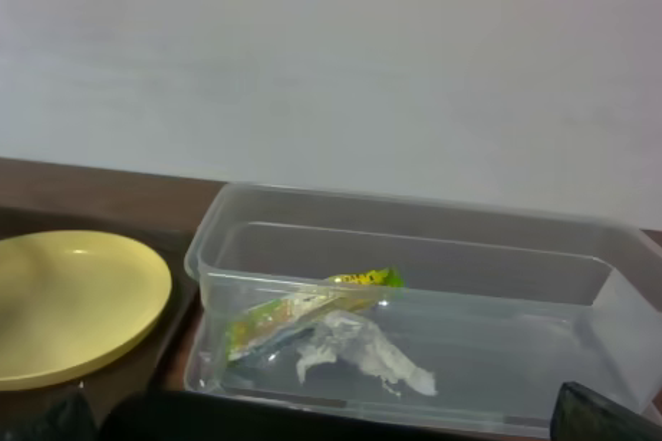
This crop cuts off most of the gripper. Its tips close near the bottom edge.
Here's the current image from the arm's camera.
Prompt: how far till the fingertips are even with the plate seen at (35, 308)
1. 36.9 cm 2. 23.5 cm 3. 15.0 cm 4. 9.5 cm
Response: 2

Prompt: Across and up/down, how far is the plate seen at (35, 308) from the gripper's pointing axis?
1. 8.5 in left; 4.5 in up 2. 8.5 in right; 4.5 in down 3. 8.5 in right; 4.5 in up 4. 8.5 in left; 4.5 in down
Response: 4

